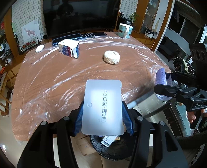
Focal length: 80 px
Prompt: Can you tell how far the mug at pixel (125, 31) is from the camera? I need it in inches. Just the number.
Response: 14.5

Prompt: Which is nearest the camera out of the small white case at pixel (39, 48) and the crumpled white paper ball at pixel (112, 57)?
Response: crumpled white paper ball

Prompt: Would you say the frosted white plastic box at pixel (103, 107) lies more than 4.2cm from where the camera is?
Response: Yes.

